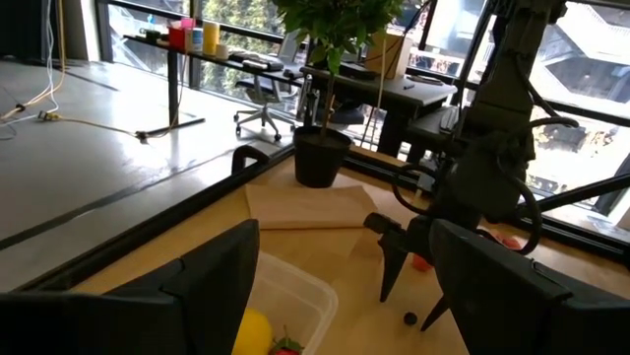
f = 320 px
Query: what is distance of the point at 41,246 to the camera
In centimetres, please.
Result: approx. 138.4 centimetres
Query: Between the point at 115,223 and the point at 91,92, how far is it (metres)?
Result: approx. 2.114 metres
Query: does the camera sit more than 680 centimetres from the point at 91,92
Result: no
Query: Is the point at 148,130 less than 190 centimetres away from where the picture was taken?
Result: no
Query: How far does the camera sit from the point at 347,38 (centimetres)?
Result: approx. 50.1 centimetres
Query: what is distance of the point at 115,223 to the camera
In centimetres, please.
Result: approx. 160.1 centimetres
